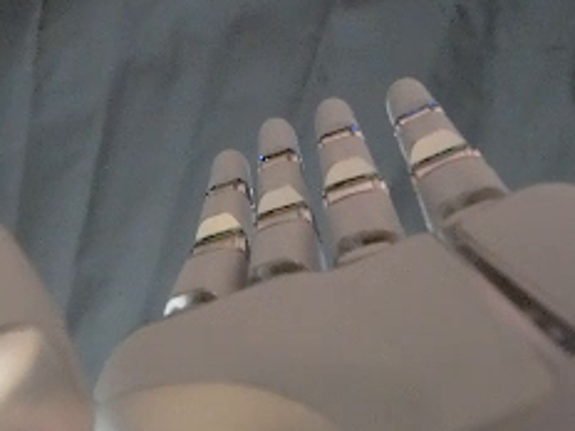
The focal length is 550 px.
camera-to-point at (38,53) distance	54.4cm
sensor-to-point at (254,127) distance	59.3cm
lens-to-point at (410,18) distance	55.2cm
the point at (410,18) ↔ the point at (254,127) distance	18.4cm
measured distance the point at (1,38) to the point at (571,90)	58.6cm
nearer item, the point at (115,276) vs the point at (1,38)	the point at (1,38)
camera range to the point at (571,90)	59.3cm
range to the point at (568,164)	62.1cm
